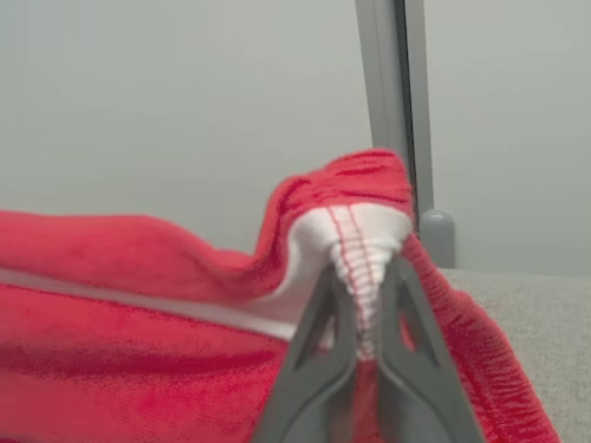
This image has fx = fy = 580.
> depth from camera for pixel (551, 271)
~25 inches
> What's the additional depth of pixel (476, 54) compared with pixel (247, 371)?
~16 inches
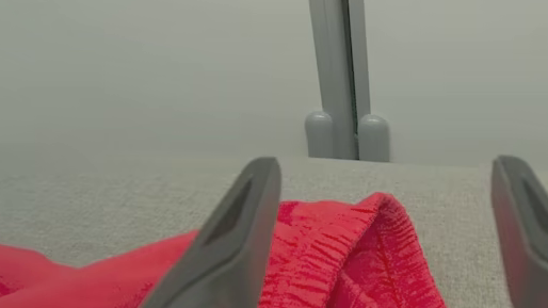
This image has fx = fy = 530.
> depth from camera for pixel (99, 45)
~30 inches
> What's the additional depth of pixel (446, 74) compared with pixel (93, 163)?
~8 inches
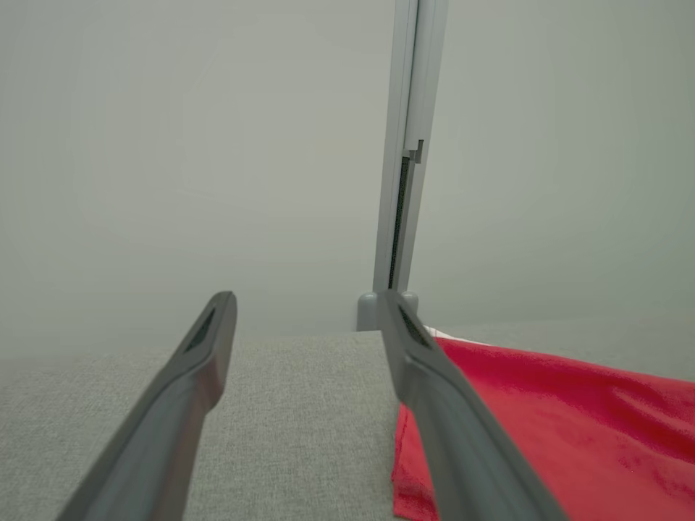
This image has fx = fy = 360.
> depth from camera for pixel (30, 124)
~18 inches
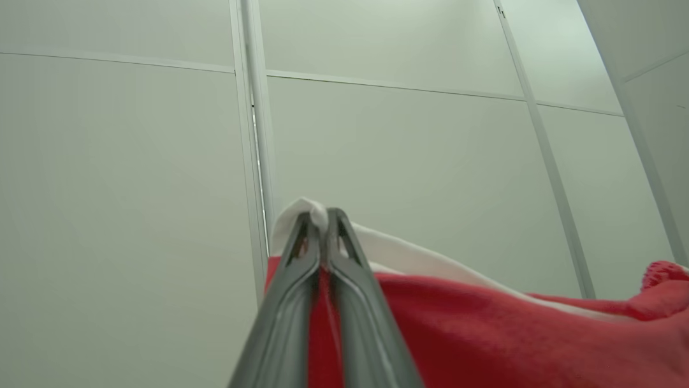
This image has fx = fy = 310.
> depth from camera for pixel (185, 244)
~24 inches
